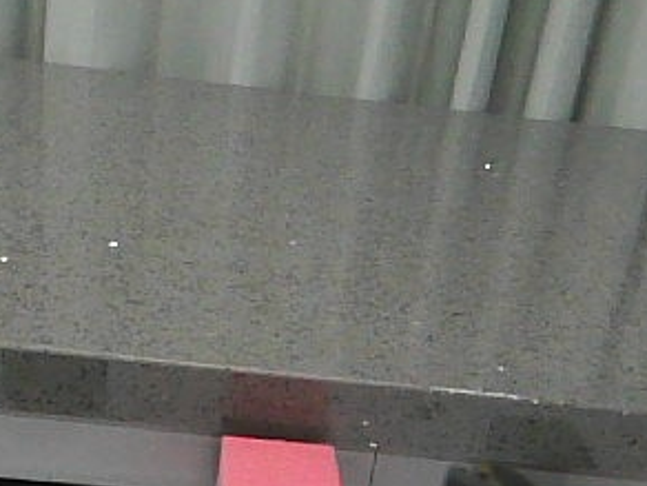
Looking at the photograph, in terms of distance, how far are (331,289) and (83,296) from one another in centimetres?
15.6

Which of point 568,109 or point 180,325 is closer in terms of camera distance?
point 180,325

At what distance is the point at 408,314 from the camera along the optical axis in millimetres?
665

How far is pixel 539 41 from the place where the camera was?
1200 mm

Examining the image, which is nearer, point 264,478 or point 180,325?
point 264,478

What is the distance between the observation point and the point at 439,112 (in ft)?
3.847

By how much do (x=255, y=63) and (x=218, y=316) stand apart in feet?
1.902

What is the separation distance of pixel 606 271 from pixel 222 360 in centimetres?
32.8

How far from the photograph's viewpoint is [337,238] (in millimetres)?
769

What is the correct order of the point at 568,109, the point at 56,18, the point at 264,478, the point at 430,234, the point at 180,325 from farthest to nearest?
1. the point at 568,109
2. the point at 56,18
3. the point at 430,234
4. the point at 180,325
5. the point at 264,478

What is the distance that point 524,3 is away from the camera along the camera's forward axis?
1188 mm

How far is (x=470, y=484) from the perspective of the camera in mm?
108

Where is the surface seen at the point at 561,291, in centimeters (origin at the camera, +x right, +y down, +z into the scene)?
(15.6, 3.2, 73.2)

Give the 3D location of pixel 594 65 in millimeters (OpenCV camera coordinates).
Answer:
(293, -192, 1223)

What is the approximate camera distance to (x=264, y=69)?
1.162 metres

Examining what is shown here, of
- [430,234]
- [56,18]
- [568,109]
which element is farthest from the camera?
[568,109]

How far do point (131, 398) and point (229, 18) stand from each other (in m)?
0.655

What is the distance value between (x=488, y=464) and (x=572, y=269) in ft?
0.709

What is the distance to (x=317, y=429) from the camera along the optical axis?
58.4 centimetres

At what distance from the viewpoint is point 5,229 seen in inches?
27.30

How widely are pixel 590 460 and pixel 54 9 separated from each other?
30.13 inches

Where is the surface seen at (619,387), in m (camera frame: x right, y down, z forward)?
(0.162, 0.080, 0.615)
